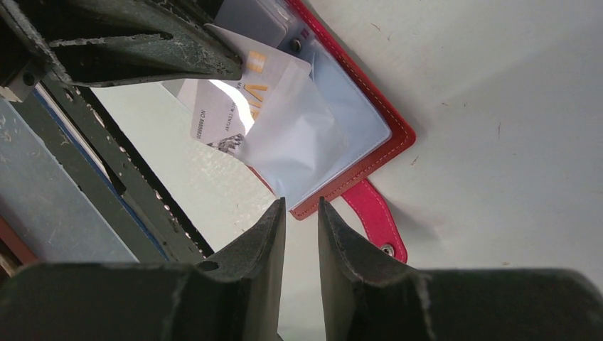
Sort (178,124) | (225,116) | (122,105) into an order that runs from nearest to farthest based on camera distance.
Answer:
(225,116), (178,124), (122,105)

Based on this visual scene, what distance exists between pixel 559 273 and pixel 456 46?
4.96 inches

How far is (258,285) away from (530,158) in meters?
0.14

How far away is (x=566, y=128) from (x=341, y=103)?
3.87 inches

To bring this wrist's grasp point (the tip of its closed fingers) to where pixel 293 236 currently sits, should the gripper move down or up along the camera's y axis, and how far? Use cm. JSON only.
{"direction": "down", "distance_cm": 3.4}

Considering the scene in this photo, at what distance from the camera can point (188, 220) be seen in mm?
289

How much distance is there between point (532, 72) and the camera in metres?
0.13

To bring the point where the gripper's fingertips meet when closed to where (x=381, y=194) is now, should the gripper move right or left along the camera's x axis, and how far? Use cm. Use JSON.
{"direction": "right", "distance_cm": 4.8}

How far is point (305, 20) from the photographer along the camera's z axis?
0.504 ft

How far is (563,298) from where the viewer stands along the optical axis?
0.03 meters

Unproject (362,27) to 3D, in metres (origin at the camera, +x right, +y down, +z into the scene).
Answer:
(0.028, -0.069, 0.147)

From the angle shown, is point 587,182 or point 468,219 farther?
point 468,219

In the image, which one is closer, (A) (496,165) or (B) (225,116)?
(A) (496,165)

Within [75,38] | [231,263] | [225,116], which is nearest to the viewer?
[231,263]

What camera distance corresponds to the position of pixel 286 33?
152 millimetres

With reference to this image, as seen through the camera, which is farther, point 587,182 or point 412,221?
point 412,221

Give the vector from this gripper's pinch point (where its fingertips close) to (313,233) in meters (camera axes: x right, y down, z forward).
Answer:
(0.009, 0.029, 0.074)

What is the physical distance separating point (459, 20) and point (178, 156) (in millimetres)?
216

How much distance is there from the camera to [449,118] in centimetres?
14.7

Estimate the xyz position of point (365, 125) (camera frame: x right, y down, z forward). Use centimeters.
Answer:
(3.2, -2.3, 15.7)

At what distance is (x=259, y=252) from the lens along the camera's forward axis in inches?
3.28

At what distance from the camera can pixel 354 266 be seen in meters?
0.07

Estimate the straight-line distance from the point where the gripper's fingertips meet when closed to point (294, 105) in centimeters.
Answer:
5.7

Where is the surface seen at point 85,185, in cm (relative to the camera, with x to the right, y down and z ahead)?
(-24.3, 1.7, 33.8)

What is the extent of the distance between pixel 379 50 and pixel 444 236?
0.11m

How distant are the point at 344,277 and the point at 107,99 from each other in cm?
28.0

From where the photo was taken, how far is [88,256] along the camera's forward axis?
43.5 centimetres
